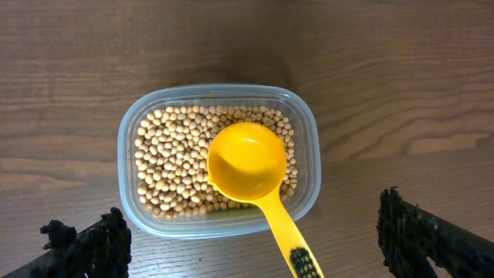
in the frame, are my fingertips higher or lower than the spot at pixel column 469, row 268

Higher.

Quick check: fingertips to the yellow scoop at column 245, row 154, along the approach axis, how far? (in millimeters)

115 millimeters.

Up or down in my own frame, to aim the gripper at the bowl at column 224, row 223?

Down.

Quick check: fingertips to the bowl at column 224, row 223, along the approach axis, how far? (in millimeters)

84 millimeters.

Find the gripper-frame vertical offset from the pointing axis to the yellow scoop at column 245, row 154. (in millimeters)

30 millimeters down.

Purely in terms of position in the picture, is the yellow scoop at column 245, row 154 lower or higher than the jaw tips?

Higher.

